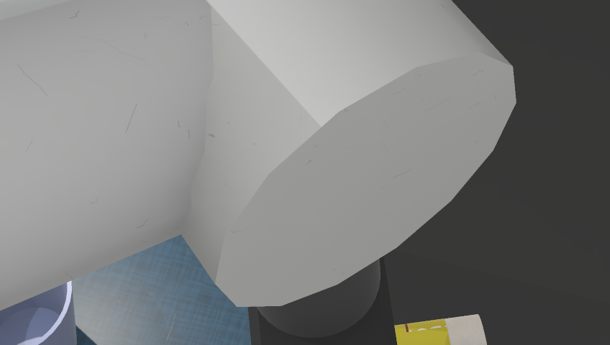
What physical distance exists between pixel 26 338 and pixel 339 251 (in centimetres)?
59.8

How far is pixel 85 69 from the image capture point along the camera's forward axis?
0.231 metres

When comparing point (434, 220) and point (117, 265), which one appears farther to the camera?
point (434, 220)

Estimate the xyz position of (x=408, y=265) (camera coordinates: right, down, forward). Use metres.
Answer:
(0.137, 0.124, 1.535)

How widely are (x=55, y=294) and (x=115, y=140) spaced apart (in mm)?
615

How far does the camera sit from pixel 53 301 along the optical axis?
2.737 ft

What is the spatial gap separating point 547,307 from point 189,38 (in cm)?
132.0

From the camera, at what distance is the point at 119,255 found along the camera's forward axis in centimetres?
25.4

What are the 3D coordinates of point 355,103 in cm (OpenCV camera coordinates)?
(1.0, -1.4, 23.1)

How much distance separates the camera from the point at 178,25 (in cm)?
24.3

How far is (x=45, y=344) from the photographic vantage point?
0.750 m

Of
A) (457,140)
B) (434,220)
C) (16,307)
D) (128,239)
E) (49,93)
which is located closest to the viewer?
(49,93)

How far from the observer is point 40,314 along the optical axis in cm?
84.6

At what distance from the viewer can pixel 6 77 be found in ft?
0.731

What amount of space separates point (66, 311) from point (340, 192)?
0.525m

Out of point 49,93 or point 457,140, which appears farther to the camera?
point 457,140

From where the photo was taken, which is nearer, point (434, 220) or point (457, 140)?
point (457, 140)

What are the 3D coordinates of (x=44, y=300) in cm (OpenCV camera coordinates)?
(-18.9, 9.3, 84.0)

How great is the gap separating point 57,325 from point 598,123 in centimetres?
107.8

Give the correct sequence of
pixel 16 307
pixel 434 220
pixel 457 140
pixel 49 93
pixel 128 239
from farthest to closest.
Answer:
pixel 434 220 → pixel 16 307 → pixel 457 140 → pixel 128 239 → pixel 49 93

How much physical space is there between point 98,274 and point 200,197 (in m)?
0.637

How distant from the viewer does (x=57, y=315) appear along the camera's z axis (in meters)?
0.845

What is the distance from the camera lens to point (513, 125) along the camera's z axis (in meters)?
1.643
